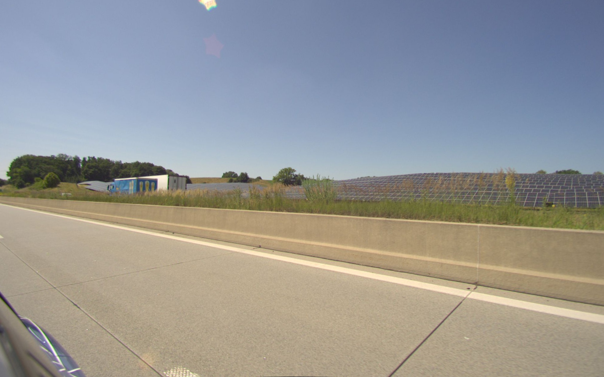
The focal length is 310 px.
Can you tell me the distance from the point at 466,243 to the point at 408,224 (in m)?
0.98

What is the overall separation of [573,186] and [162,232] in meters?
70.2

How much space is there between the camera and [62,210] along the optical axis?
847 inches

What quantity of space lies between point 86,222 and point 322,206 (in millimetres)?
13897

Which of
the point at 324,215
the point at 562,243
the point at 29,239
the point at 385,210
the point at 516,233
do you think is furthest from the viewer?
the point at 29,239

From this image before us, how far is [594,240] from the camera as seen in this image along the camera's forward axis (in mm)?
4063

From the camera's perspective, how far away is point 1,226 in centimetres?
1424

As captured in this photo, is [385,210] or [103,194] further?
[103,194]

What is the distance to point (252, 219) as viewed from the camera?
8.47 metres

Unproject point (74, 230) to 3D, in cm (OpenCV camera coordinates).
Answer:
(-865, 164, 1219)

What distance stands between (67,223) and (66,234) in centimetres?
488

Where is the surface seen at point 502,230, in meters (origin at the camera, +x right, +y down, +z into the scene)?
(3.09, 0.63, 4.72)

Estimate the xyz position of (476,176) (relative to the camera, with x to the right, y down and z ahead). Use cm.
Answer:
(299, -19, 524)

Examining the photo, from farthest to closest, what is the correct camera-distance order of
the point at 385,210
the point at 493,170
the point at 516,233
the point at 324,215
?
the point at 324,215 → the point at 385,210 → the point at 493,170 → the point at 516,233

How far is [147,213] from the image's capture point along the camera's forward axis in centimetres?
1273

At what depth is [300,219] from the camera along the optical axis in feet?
24.1

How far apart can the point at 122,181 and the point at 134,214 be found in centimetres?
3004

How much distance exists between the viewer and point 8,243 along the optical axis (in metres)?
9.22

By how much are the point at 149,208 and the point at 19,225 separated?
769cm

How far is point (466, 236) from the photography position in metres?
5.02

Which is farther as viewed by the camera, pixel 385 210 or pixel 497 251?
pixel 385 210

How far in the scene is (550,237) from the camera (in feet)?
14.3

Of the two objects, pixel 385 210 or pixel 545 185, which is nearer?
pixel 385 210
